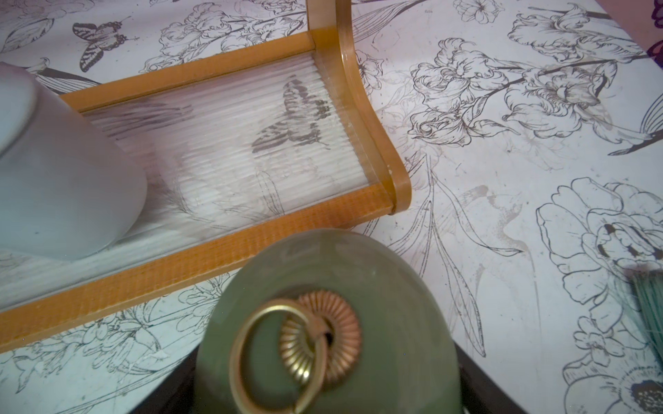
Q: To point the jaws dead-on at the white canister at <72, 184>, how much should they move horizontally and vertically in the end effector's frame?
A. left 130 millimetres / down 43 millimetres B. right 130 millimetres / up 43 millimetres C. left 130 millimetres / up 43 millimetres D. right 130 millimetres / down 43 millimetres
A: C.
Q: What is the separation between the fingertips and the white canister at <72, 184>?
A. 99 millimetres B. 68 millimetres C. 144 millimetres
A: C.
